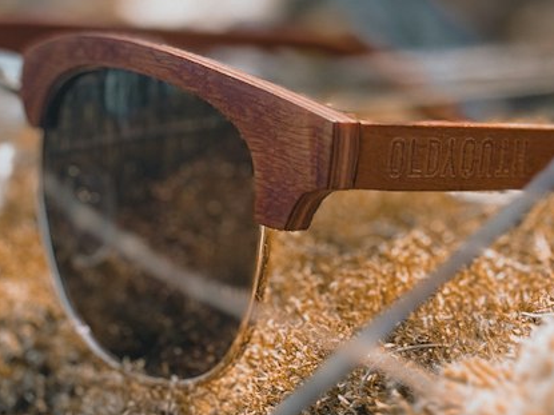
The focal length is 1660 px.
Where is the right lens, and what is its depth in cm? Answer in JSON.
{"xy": [150, 220], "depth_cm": 23.8}
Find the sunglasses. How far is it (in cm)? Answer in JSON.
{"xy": [144, 155], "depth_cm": 23.3}
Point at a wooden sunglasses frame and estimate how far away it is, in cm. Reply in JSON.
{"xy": [272, 111], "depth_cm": 20.2}
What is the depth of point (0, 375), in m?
0.237
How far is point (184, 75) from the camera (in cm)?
21.6
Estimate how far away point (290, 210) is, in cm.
20.1
